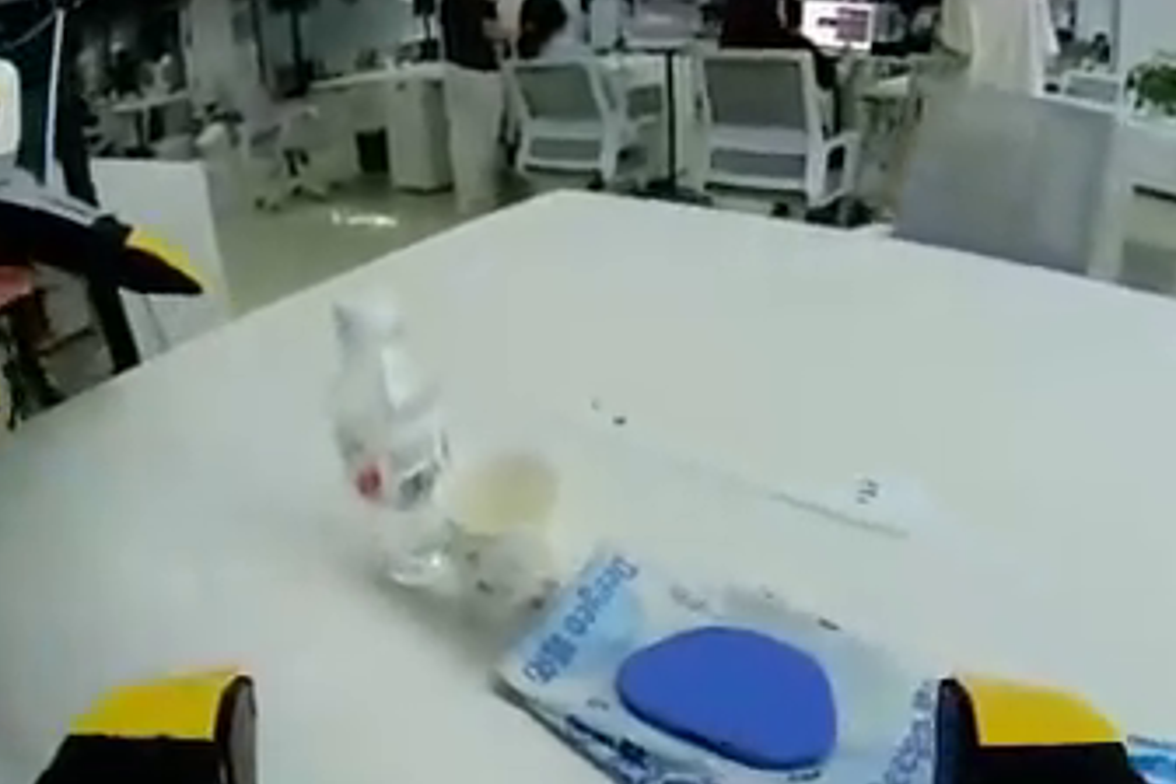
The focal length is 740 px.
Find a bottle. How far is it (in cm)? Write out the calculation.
Location: (383, 439)
Edges: (337, 449), (445, 437)
Apparent span = sqrt((445 - 337)^2 + (449 - 437)^2) = 109 px
Real span ≈ 6.0 cm
Distance = focal length * real span / apparent span = 740 * 6.0 / 109 = 40.7 cm
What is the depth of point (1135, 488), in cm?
44.2
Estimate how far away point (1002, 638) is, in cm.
34.6
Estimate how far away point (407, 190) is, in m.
4.60
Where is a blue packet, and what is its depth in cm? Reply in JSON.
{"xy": [736, 698], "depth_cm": 31.9}
